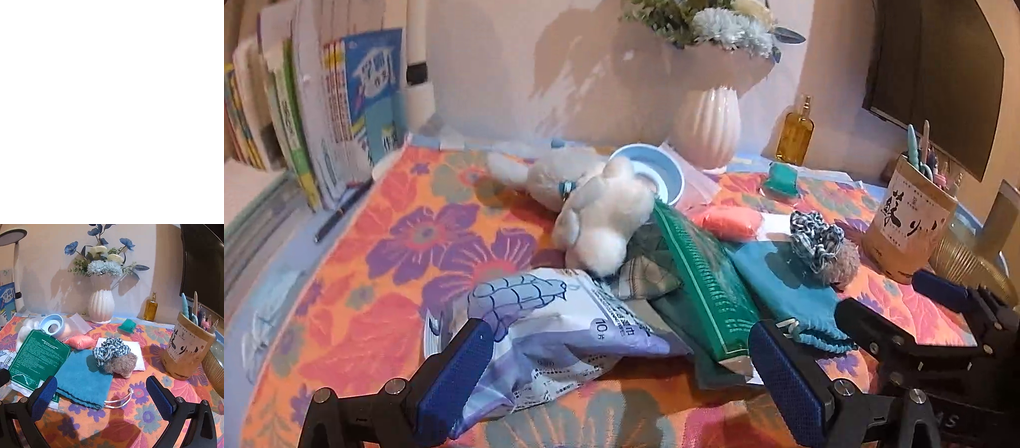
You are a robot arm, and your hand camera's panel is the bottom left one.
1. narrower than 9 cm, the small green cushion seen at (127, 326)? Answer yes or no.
Yes.
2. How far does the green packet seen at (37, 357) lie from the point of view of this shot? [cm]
About 15.5 cm.
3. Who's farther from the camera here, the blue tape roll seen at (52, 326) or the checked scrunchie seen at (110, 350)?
The blue tape roll.
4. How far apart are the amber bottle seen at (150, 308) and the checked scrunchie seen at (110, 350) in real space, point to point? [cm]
About 34.4 cm.
